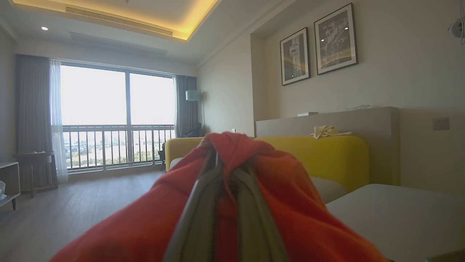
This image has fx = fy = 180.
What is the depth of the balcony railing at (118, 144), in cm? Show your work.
Real span ≈ 74.8 cm
Edges: (118, 125), (119, 165)
Span in pixels = √((119 − 118)² + (165 − 125)²) = 40 px
Depth = focal length × real span / span in pixels = 180 × 74.8 / 40 = 336.6 cm
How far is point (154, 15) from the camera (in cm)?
264.5
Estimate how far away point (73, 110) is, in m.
2.945
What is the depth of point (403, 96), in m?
1.381
